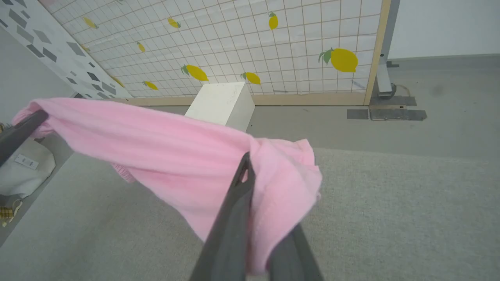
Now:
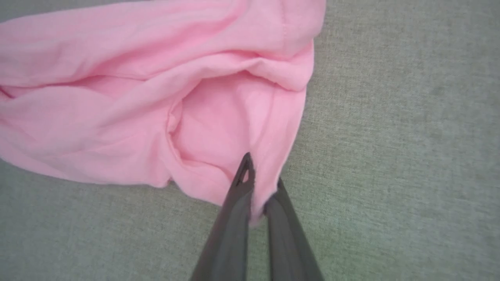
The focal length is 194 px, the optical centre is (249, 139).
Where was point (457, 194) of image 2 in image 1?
out of view
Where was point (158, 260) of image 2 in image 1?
out of view
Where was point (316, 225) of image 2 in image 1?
out of view
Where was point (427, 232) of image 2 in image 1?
out of view
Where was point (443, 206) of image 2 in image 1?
out of view
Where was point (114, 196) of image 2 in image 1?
out of view
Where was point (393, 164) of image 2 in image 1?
out of view
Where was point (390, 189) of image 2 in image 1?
out of view
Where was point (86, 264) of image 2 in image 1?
out of view
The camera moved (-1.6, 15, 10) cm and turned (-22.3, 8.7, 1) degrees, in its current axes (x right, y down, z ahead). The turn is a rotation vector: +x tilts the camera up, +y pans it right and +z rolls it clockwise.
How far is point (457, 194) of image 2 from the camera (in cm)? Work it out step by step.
Same point in image 1: out of view, so can't triangulate
Depth ≈ 9.4 cm
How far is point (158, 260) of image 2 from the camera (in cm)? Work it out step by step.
Same point in image 1: out of view, so can't triangulate
Depth ≈ 11.6 cm
